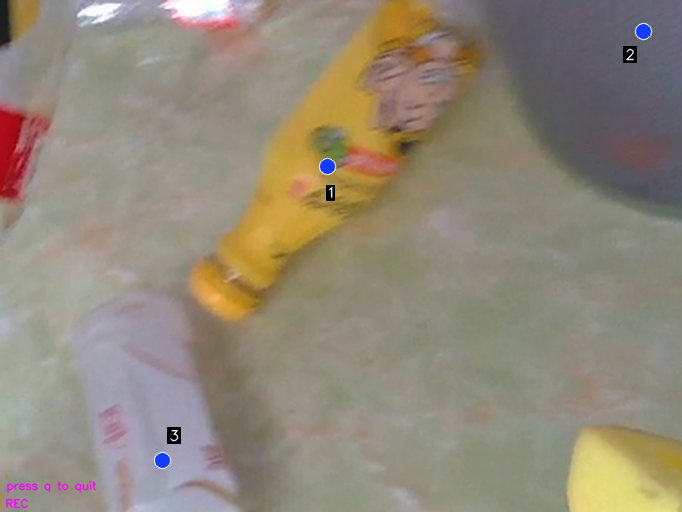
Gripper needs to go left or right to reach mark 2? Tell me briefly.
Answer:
Right, that's it.
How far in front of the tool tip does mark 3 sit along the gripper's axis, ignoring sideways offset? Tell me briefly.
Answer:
About 19.6 centimetres, forward only.
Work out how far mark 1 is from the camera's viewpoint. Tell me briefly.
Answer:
About 37.4 centimetres.
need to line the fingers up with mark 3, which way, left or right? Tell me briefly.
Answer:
Left, no doubt.
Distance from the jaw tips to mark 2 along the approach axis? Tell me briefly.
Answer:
14.5 centimetres forward.
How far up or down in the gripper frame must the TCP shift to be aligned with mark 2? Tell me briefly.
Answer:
Should be 2.8 centimetres up.
